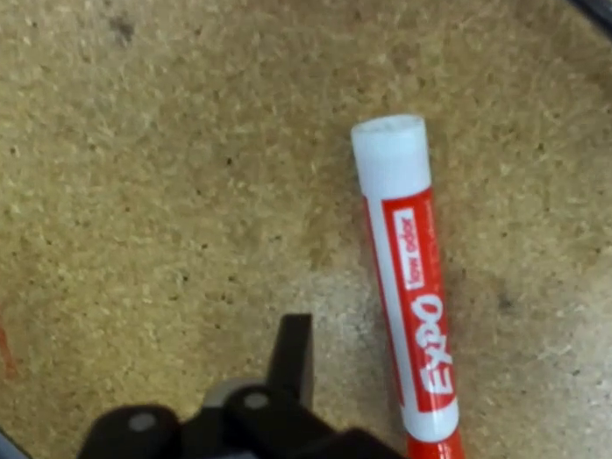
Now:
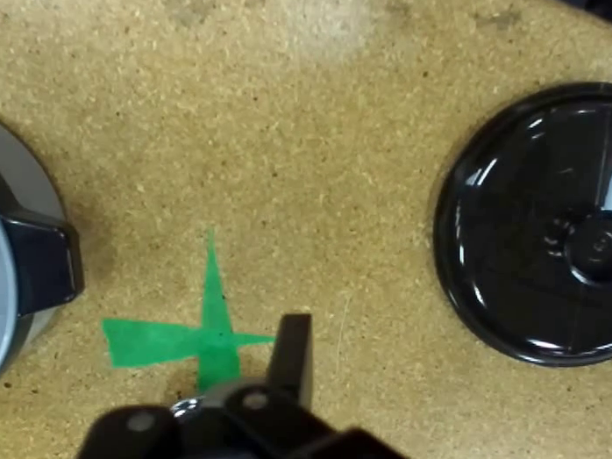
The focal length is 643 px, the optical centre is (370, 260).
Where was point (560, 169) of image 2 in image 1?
out of view
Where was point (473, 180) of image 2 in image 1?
out of view
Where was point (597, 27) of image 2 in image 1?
out of view
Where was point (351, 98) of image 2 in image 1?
out of view
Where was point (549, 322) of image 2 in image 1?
out of view
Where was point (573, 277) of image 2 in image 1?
out of view
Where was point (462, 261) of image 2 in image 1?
out of view
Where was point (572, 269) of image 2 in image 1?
out of view
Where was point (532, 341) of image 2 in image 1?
out of view
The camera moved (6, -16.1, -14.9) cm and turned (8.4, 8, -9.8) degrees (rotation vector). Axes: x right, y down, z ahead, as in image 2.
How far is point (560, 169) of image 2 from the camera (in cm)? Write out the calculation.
Same point in image 1: out of view, so can't triangulate
Depth by eye: about 26.1 cm
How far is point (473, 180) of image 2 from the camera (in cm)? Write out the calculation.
Same point in image 1: out of view, so can't triangulate
Depth by eye: about 26.2 cm
